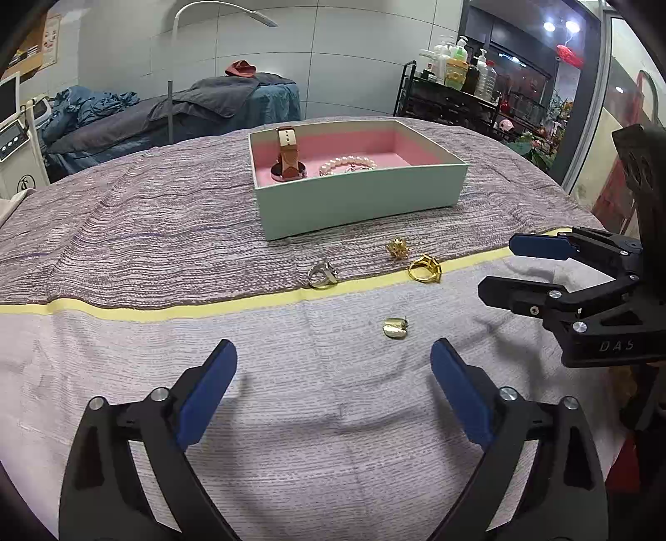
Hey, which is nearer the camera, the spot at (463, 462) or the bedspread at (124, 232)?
The spot at (463, 462)

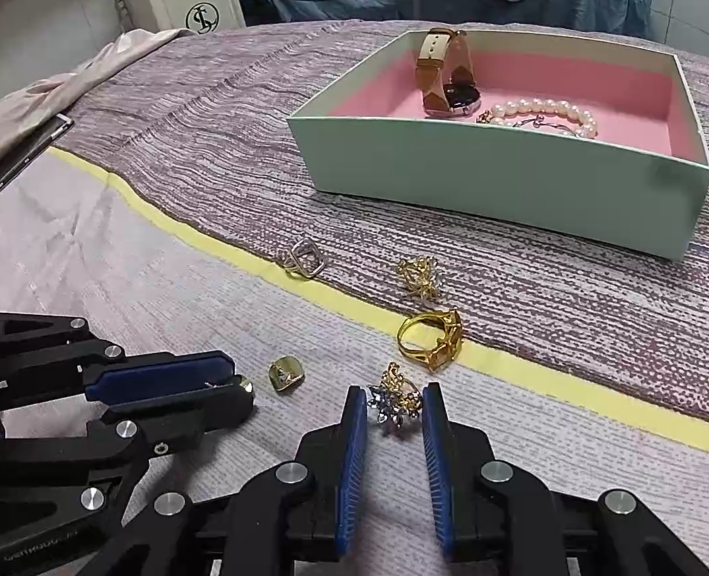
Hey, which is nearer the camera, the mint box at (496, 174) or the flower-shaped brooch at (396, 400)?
The flower-shaped brooch

